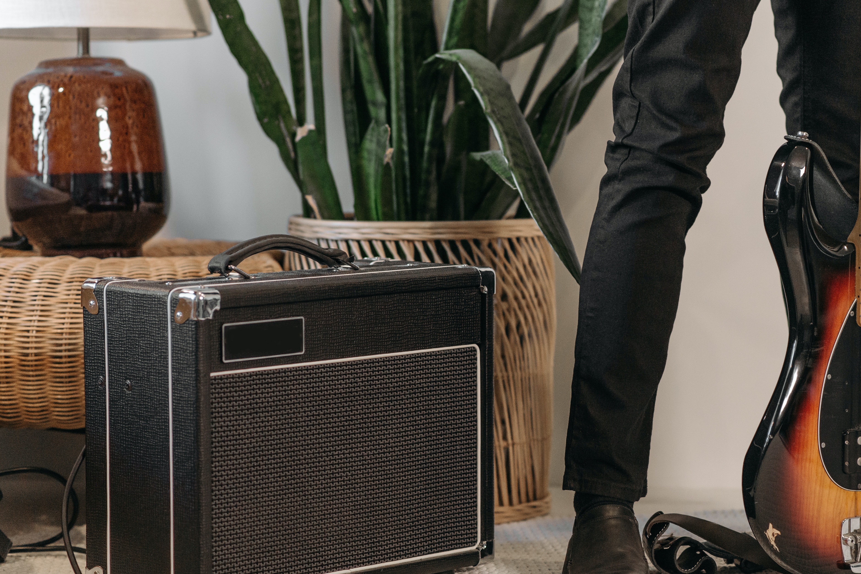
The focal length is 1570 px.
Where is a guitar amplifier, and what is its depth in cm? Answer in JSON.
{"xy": [287, 427], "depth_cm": 163.6}
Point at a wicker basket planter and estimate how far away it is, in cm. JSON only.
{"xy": [511, 331], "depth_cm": 207.0}
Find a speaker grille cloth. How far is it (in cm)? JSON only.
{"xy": [343, 466], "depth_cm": 167.9}
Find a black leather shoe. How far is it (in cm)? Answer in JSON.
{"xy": [606, 562], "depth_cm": 168.4}
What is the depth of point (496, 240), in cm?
204.4
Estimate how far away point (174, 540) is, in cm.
159.8
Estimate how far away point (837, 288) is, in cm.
171.1
